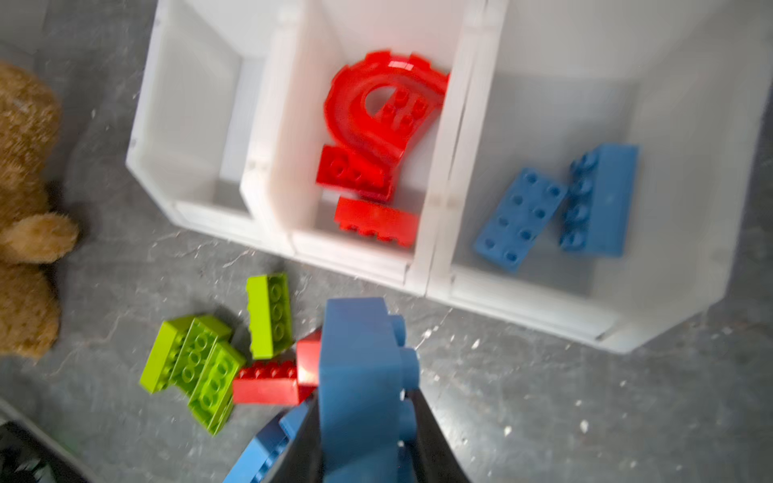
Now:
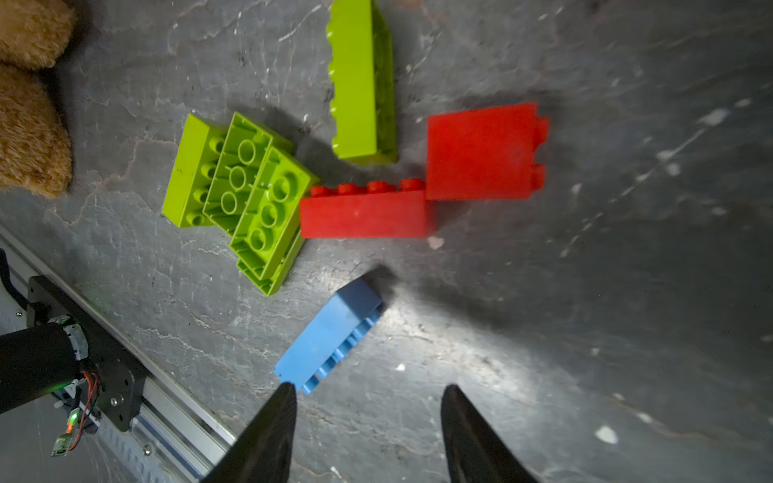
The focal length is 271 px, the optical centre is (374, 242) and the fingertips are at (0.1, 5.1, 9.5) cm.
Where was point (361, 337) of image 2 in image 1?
[271, 463]
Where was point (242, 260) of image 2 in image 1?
[197, 415]
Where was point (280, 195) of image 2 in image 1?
[221, 371]
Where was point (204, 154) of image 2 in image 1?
[173, 345]
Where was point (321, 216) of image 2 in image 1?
[245, 390]
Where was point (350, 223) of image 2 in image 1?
[261, 396]
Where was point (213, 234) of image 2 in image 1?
[176, 386]
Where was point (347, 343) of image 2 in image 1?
[264, 467]
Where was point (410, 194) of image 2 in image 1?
[290, 382]
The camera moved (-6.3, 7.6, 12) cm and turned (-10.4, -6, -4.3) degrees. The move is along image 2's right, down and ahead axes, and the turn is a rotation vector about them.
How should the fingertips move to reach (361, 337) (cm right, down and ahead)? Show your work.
In image 1: (271, 463)
Lens distortion: small
Corrected for the turn = (271, 463) rotated by (10.4, 6, 4.3) degrees = (300, 380)
Shift in x = 300 - 361 = -61 px
Pixels from centre = 300 - 374 = -74 px
Depth = (focal length * move right - pixels from centre * move ahead) / shift = (271 * (-6.3) - (-74) * 12) / (-61) = (-1707.3 - (-888)) / (-61) = -819.3 / (-61) = 13.4 cm
Right of the camera ~ -0.7 cm
Down from the camera ~ 4.4 cm
From the fingertips = (right, down, depth) - fingertips = (-0.7, 4.4, 13.4) - (0.1, 5.1, 9.5) = (-0.8, -0.7, 3.9) cm
Between the fingers? no
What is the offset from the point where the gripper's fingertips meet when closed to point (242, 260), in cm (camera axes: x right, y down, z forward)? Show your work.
In image 1: (197, 415)
Lens distortion: small, but non-square pixels can throw off triangulation
Estimated depth ~ 15.9 cm
Right of the camera = (x - centre x) * depth / focal length = (242 - 374) * 15.9 / 271 = -7.7 cm
Down from the camera = (y - centre y) * depth / focal length = (260 - 242) * 15.9 / 271 = 1.1 cm
From the fingertips = (right, down, depth) - fingertips = (-7.7, 1.1, 15.9) - (0.1, 5.1, 9.5) = (-7.8, -4.0, 6.4) cm
Between the fingers? no
